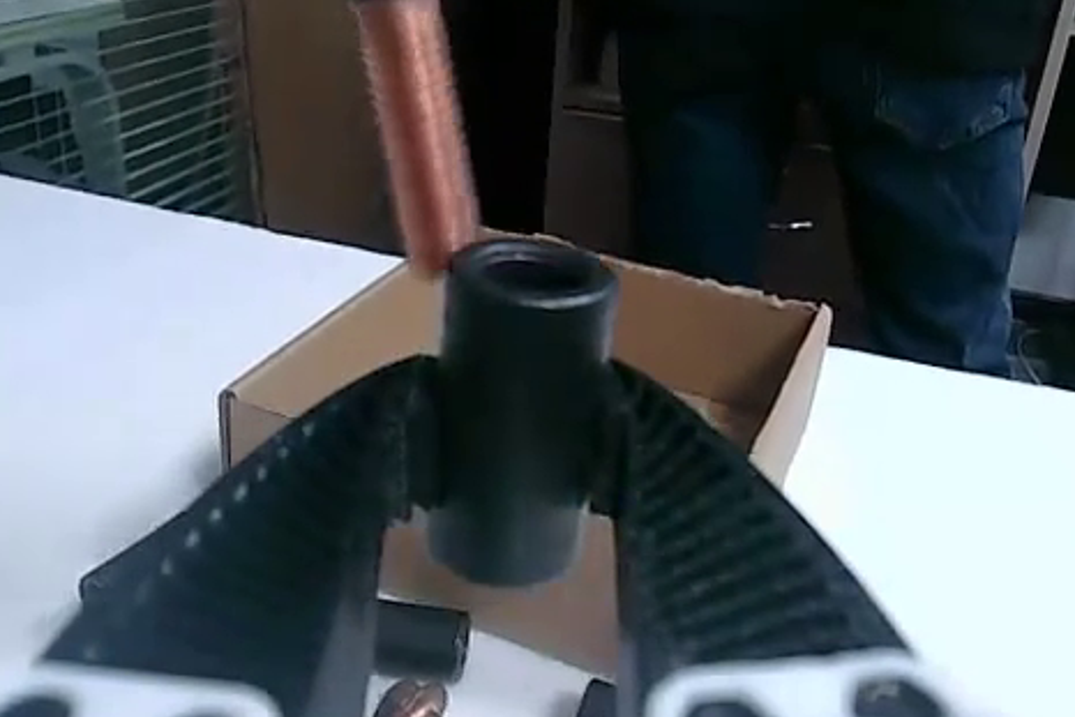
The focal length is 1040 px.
**width of the black sleeve? Give it in centimetres.**
Approximately 2.0 cm.

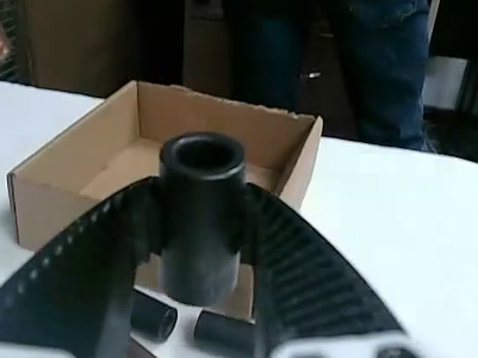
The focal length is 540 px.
**width of the sleeve? Give it in centimetres.**
Approximately 1.8 cm.

